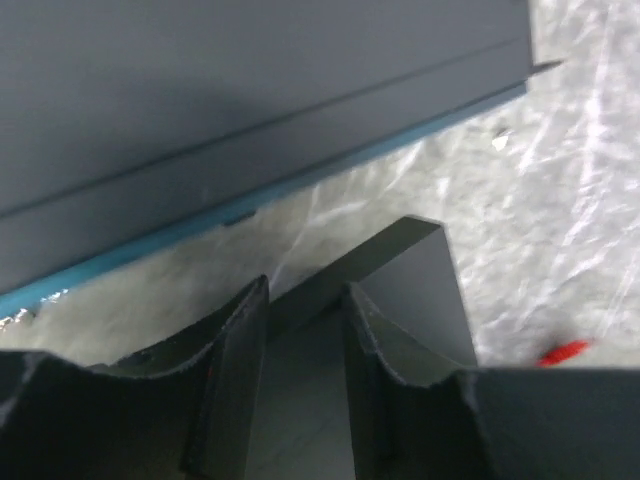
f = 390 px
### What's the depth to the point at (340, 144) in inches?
4.6

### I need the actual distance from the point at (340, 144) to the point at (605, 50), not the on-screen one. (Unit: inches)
9.0

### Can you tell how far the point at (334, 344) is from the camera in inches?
6.2

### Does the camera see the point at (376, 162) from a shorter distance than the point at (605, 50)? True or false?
true

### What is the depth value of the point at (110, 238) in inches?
3.7

